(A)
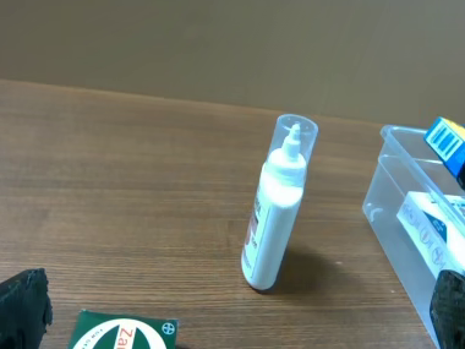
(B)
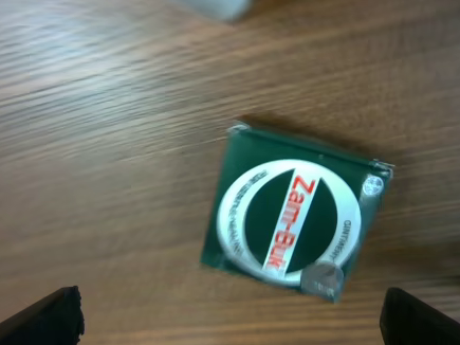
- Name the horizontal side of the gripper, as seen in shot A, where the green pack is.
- Left
